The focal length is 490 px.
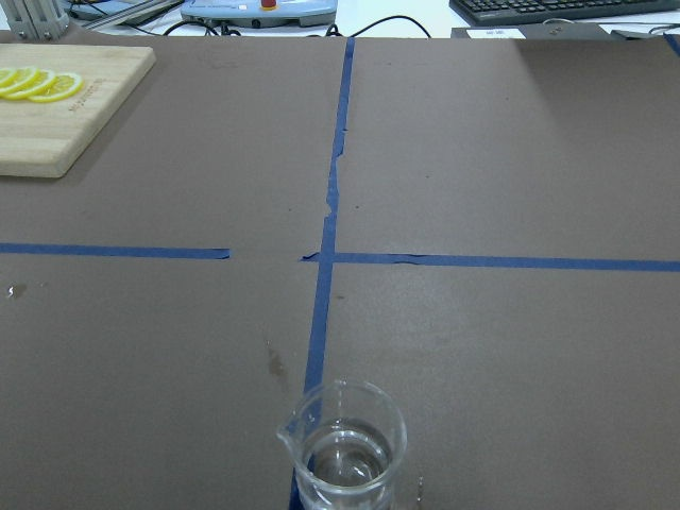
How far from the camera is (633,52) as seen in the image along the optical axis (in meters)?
0.601

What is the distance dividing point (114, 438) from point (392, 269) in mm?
201

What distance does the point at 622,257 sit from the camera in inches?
14.02

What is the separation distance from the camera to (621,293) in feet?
1.089

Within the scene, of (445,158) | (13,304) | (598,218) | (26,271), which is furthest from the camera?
(445,158)

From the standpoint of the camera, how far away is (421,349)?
0.302 metres

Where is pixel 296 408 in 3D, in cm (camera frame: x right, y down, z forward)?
(-2.5, 8.7, 27.5)

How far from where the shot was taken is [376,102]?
0.520 meters

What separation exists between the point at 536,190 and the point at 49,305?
0.379 m

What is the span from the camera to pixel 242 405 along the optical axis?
0.907 feet

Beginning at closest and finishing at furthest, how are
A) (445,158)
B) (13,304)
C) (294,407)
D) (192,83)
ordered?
(294,407), (13,304), (445,158), (192,83)

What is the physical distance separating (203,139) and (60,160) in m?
0.124

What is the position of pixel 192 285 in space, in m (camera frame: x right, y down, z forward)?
(-0.103, 0.022, 0.340)

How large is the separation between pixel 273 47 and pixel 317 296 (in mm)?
414

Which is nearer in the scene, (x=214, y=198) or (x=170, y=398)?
(x=170, y=398)

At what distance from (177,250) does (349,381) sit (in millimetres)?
167

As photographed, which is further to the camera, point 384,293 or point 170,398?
point 384,293

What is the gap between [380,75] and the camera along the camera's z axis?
0.563 meters

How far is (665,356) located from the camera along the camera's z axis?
0.297 metres

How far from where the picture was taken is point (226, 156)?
45.1cm

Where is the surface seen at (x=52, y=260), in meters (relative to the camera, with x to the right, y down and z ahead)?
(-0.210, 0.005, 0.358)

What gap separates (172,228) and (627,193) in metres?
0.371

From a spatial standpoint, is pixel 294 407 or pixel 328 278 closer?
pixel 294 407
